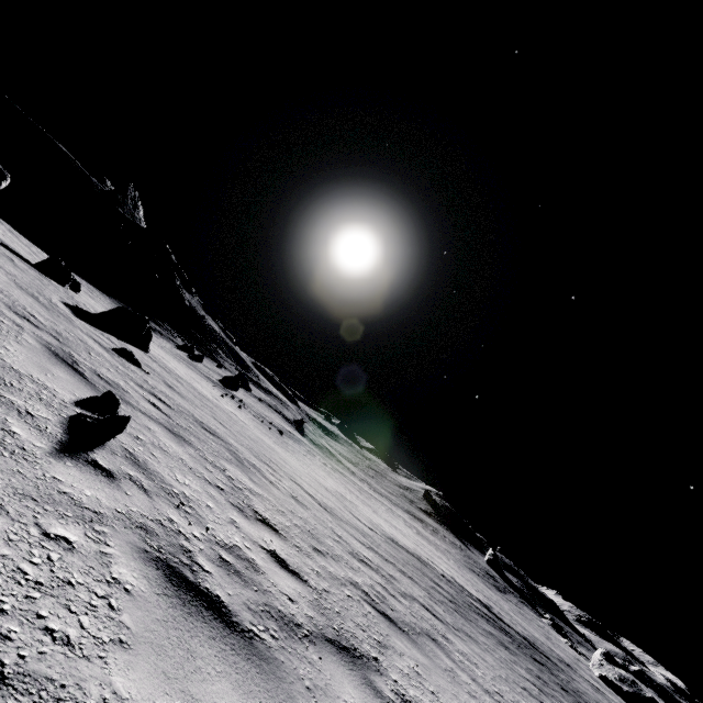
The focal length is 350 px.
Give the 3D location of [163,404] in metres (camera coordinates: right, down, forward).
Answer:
(-3.91, 1.11, 7.30)

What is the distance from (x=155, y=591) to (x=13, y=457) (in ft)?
3.97

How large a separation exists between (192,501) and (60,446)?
143 cm

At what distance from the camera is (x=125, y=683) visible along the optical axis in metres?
1.41

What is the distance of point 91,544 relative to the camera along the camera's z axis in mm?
1996

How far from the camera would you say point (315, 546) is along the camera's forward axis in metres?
6.00

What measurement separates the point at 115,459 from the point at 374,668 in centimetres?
311

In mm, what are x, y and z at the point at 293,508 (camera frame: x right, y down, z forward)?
(-1249, 3390, 7613)

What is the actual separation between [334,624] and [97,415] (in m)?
3.20

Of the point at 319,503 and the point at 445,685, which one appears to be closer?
the point at 445,685

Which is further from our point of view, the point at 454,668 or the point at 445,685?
the point at 454,668

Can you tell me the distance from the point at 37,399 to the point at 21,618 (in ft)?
8.09

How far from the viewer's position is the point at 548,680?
12359 millimetres

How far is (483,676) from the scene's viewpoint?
6.52 metres

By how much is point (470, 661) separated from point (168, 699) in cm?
760

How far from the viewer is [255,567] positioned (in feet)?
11.1

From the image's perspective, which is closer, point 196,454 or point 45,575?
point 45,575

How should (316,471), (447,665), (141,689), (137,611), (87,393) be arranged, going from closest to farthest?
1. (141,689)
2. (137,611)
3. (87,393)
4. (447,665)
5. (316,471)

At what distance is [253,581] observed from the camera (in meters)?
3.08

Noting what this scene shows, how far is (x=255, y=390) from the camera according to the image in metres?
51.5

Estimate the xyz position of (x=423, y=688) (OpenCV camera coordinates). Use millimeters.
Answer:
(780, 3650, 3811)

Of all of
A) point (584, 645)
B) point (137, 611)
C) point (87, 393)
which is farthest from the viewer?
point (584, 645)

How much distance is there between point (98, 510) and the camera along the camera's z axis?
233 cm
